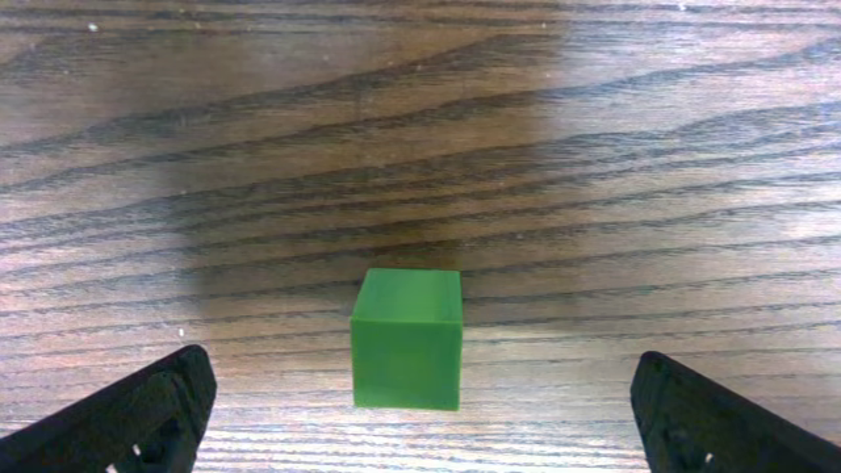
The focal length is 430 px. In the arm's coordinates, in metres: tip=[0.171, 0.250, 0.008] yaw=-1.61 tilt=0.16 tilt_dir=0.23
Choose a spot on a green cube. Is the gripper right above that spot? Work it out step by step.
Green cube: pixel (409, 334)
Spot straight below the gripper: (419, 372)
Gap right in the picture ≈ -0.002 m
Gap up in the picture ≈ 0.010 m
Picture right, in the arm's axes = (cos(yaw), sin(yaw)) = (cos(-1.61), sin(-1.61)) = (-0.039, -0.999)
Picture up, in the arm's axes = (-sin(yaw), cos(yaw)) = (0.999, -0.039)
Move = gap right * picture right + gap up * picture up = -0.002 * (-0.039, -0.999) + 0.010 * (0.999, -0.039) = (0.010, 0.002) m
New position = tip + move = (0.171, 0.250) + (0.010, 0.002) = (0.181, 0.252) m
Length of the move = sqrt(0.010^2 + 0.002^2) = 0.010 m
Lined up (within 0.02 m)? 0.010 < 0.02, so yes
